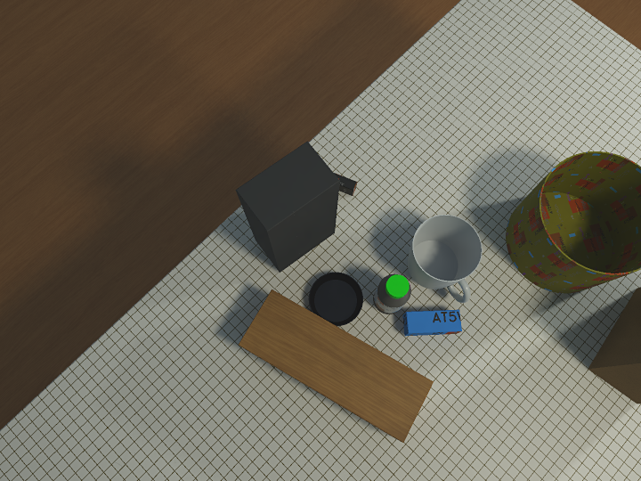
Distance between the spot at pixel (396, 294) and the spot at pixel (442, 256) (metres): 0.151
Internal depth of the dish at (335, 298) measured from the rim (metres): 0.015
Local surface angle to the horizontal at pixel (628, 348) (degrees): 90
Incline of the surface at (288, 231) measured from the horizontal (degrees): 90
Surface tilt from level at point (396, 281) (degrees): 0
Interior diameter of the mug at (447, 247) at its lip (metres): 0.092
